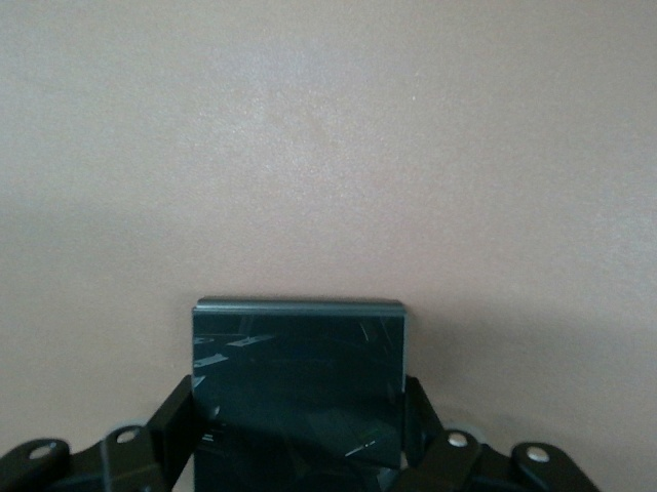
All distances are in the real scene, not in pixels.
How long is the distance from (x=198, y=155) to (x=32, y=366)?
0.11 m

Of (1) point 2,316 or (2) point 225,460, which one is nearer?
(2) point 225,460

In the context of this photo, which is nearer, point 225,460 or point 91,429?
point 225,460

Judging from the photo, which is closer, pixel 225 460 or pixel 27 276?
pixel 225 460

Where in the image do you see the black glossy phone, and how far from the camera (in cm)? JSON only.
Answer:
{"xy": [299, 350], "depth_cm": 13.6}

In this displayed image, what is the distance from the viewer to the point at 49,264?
0.527ft

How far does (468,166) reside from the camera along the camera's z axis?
148 mm

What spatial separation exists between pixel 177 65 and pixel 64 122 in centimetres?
5.2

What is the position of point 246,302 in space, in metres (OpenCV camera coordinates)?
(-0.030, 0.019, 0.139)

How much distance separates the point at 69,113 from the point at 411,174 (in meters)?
0.14

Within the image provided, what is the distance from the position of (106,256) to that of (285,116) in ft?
0.30

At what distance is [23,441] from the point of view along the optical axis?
16.3cm

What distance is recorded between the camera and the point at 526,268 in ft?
0.48

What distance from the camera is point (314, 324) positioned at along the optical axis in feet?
0.45

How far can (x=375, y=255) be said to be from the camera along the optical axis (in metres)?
0.15

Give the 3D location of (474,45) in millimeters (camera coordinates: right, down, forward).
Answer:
(54, -75, 147)

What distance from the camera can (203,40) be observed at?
0.15m

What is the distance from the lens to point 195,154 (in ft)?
0.51
